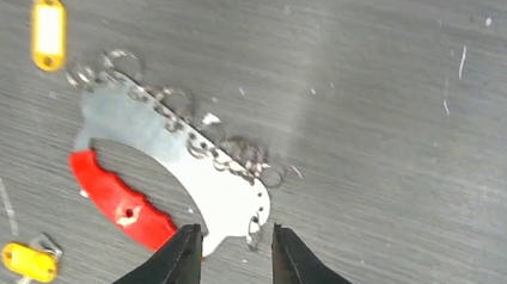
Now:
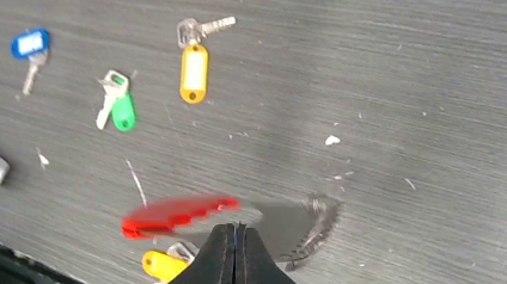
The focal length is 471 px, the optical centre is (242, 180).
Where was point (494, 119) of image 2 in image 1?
[388, 100]
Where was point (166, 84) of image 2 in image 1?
[17, 45]
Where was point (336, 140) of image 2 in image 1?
[215, 119]
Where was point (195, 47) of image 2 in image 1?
[48, 0]
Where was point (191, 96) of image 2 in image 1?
[47, 61]
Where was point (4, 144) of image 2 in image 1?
out of view
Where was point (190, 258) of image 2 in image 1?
[59, 252]
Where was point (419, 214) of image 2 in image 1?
[305, 205]
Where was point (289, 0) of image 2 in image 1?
out of view
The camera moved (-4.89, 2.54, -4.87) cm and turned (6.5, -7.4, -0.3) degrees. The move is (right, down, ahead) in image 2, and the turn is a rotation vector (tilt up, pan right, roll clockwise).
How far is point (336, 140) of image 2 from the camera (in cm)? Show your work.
Match in image 1: (215, 119)
Lens distortion: small
With the camera's turn undone = (215, 119) rotated by (-6.5, 7.4, 0.3) degrees = (276, 173)
Disparity in x = 276 − 336 = -60 px
Pixels from centre = 276 − 242 = 34 px
Depth = (focal length × move right − pixels from centre × move ahead) / disparity = (471 × (-4.89) − 34 × (-4.87)) / (-60) = (-2303.19 − (-165.58)) / (-60) = -2137.61 / (-60) = 35.6 cm
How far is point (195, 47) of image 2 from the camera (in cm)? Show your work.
Match in image 1: (48, 0)
Lens distortion: small
With the camera's turn undone = (48, 0) rotated by (-6.5, 7.4, 0.3) degrees = (122, 64)
Disparity in x = 122 − 195 = -73 px
Pixels from centre = 122 − 242 = -120 px
Depth = (focal length × move right − pixels from centre × move ahead) / disparity = (471 × (-4.89) − (-120) × (-4.87)) / (-73) = (-2303.19 − 584.4) / (-73) = -2887.59 / (-73) = 39.6 cm
